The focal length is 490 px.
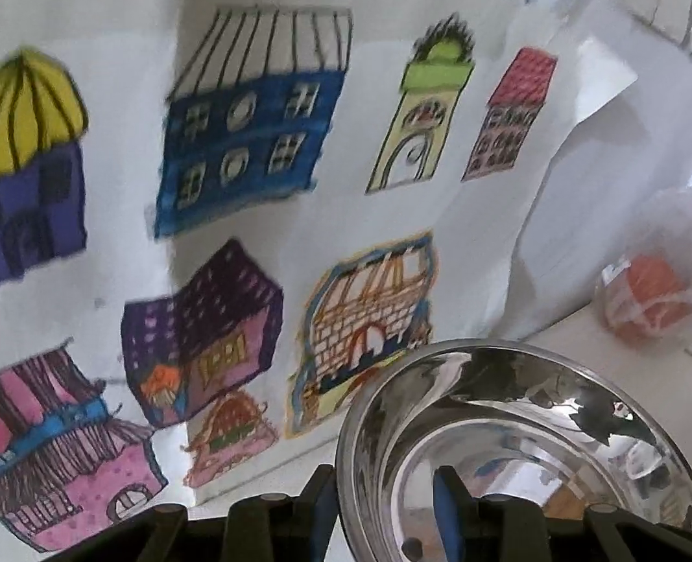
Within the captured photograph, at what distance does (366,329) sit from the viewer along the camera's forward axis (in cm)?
21.2

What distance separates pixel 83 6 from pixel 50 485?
15.7 cm

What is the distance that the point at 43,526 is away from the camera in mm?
151

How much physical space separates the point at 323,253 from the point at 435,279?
7.4 centimetres

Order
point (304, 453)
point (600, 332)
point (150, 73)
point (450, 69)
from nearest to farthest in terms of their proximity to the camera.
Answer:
point (150, 73) → point (450, 69) → point (304, 453) → point (600, 332)

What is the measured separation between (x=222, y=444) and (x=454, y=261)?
0.442 feet

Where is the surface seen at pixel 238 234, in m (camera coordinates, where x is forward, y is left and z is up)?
(0.143, 0.032, 0.014)

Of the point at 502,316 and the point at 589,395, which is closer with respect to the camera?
the point at 589,395

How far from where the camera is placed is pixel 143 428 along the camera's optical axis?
16.1 cm

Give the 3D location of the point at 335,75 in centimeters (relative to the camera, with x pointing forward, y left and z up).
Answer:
(12.9, 0.4, 5.9)

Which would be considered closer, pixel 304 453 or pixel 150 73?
pixel 150 73

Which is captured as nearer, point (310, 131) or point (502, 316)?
point (310, 131)

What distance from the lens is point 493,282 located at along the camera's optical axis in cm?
25.8

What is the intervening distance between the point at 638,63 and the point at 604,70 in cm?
7.1

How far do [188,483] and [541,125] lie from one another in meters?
0.23

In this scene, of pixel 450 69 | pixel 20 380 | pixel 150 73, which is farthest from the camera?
pixel 450 69

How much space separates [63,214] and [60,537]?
0.15m

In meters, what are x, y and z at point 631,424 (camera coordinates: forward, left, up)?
(0.173, -0.121, -0.057)

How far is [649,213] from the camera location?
1.060ft

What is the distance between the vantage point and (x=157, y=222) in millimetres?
121

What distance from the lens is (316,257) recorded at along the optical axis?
0.17m

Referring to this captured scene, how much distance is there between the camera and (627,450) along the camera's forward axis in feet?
0.55

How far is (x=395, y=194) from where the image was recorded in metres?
0.18
